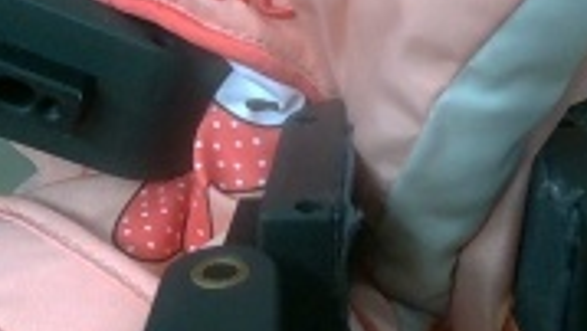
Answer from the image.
Let me know the depth of pixel x=195, y=1.

Approximately 98 millimetres

How far does pixel x=185, y=1 lie from the point of view of this shot?

Approximately 98 millimetres

I want to know how far pixel x=119, y=31 is from the camera.

Approximately 88 millimetres

Tell me the distance from the viewpoint to pixel x=77, y=119.

Approximately 90 millimetres

From the camera, how far is pixel x=454, y=201?

Approximately 87 millimetres

Report the depth value at pixel x=67, y=250.

Approximately 102 millimetres

Say the depth of pixel x=382, y=293.

Approximately 97 millimetres

